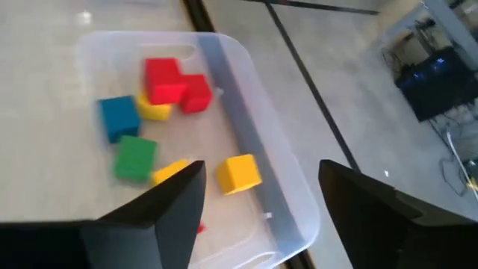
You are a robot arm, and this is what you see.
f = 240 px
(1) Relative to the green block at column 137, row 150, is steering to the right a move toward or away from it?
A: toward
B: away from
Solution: B
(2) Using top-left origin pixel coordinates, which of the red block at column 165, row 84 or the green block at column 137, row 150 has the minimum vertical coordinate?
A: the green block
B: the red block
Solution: B
